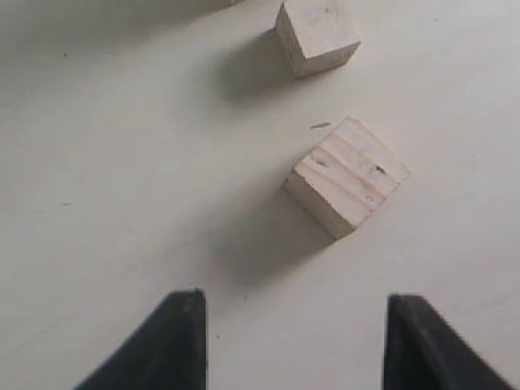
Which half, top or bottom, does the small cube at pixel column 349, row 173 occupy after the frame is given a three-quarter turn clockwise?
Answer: top
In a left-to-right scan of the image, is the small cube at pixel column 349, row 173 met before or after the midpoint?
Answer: after
